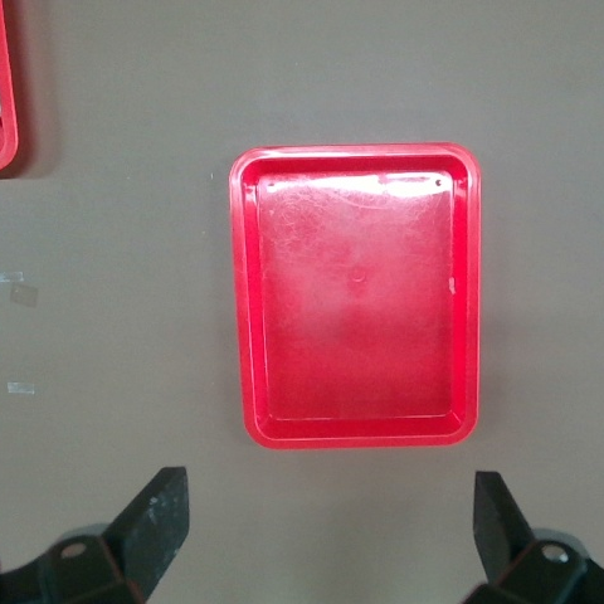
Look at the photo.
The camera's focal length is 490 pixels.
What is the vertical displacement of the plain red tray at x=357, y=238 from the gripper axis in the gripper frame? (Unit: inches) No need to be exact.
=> up: 3 inches
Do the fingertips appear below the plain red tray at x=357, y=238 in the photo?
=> yes
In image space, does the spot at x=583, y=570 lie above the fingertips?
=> no
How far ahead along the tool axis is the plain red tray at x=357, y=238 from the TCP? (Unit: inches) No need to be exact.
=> roughly 16 inches
